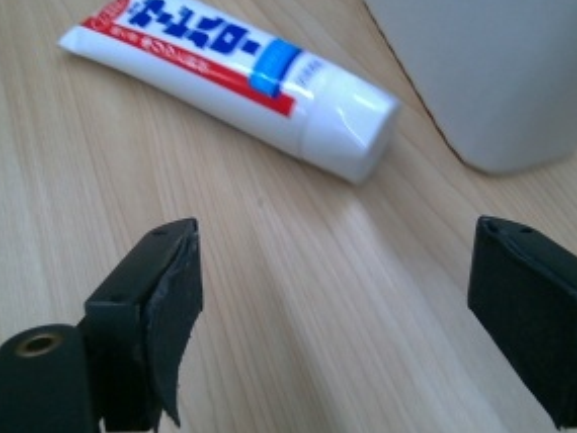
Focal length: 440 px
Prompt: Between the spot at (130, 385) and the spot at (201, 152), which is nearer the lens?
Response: The spot at (130, 385)

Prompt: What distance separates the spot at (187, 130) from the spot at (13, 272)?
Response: 3.5 inches

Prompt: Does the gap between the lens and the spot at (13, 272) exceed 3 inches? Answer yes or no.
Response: Yes

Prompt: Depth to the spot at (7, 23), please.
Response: 8.6 inches

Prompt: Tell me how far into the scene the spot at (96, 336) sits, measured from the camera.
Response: 2.6 inches

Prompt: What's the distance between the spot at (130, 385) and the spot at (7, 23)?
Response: 8.9 inches

